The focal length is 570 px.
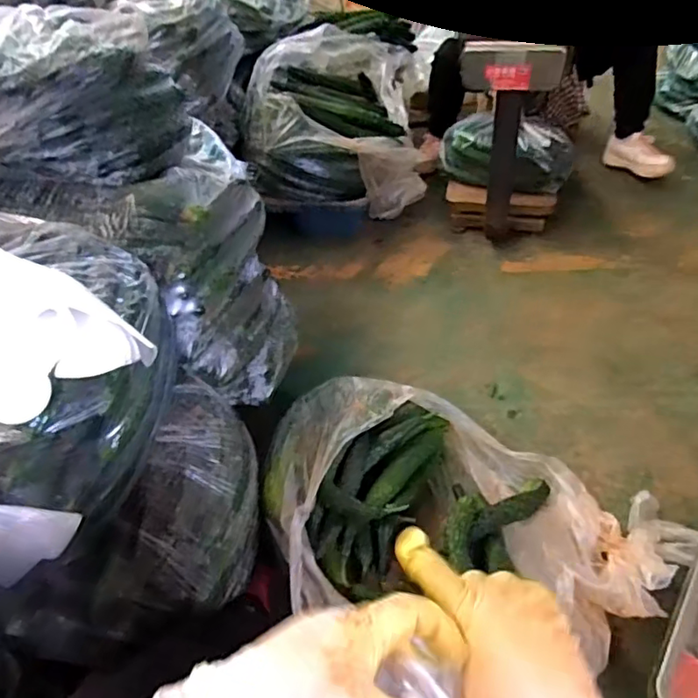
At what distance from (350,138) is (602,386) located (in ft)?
2.885

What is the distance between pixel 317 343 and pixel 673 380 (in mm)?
825

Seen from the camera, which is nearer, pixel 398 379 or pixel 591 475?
pixel 591 475

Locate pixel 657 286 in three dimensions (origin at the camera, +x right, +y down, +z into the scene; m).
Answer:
(0.794, -0.162, 1.457)

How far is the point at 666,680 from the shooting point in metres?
0.714

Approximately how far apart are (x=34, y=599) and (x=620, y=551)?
2.678 feet

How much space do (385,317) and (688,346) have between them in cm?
71.2

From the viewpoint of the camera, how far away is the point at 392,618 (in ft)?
1.016

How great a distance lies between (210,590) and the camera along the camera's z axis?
2.236 ft

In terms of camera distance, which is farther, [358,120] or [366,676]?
[358,120]

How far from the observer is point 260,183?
4.690 ft

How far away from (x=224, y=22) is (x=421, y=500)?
1.236 m

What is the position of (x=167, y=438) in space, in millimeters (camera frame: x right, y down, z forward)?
(-242, 119, 752)

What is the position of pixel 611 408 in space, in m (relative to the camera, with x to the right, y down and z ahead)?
(0.524, 0.118, 1.128)

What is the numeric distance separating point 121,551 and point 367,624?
437mm

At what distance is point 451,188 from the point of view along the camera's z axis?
1622 millimetres

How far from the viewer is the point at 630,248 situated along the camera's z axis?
1.574 m

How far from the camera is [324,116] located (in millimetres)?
1487

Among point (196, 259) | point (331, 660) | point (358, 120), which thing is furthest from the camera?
point (358, 120)

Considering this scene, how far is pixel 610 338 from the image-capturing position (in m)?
1.176

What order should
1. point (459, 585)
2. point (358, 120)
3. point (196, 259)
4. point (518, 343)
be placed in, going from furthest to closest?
1. point (358, 120)
2. point (518, 343)
3. point (196, 259)
4. point (459, 585)

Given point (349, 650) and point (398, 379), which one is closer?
point (349, 650)

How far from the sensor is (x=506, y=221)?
148.5 centimetres
